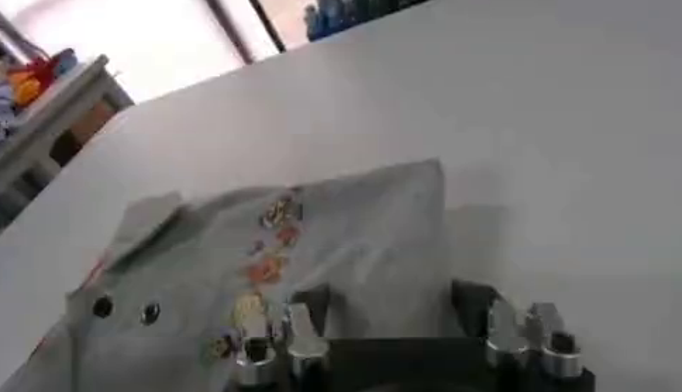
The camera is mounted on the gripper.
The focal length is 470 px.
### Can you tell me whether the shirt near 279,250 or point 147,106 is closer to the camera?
I'd say the shirt near 279,250.

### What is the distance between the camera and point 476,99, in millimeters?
Maybe 338 millimeters.

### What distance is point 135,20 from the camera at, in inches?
93.3 inches from the camera.

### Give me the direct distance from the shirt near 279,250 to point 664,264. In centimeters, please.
It comes to 20.5 centimeters.

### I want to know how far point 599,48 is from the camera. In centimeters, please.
About 31.2 centimeters from the camera.

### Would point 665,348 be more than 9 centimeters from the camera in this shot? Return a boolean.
True

